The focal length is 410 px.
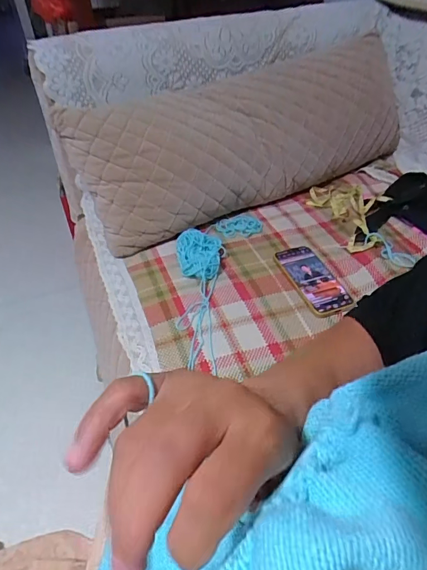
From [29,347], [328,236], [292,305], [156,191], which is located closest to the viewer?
[292,305]

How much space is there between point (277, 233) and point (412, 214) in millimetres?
282

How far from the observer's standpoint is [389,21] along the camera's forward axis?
42.11 inches

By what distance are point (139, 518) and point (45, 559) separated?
0.76 m

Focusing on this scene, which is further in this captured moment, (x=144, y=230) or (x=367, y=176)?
(x=367, y=176)

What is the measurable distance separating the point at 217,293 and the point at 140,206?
0.21m

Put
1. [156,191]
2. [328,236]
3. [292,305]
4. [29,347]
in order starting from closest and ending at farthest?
[292,305], [156,191], [328,236], [29,347]

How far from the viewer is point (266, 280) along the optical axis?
0.71 meters

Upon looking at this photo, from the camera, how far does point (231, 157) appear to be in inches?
31.66

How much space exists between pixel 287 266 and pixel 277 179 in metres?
0.24

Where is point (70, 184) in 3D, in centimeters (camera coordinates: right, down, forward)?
(-32.6, -22.8, 94.6)

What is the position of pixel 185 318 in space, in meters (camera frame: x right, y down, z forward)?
(-0.043, 0.052, 0.647)

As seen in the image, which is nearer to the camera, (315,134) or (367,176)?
(315,134)

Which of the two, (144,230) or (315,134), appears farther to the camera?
(315,134)

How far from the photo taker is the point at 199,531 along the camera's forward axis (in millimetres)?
144

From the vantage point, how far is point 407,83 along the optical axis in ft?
3.29

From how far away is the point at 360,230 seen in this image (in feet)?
2.61

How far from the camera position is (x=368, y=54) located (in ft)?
3.31

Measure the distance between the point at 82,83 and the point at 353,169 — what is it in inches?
24.94

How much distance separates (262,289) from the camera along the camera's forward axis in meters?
0.70

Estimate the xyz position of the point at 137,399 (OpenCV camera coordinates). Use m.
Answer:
(-0.035, 0.053, 0.191)

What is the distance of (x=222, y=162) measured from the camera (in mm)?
796

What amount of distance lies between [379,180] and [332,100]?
217 millimetres
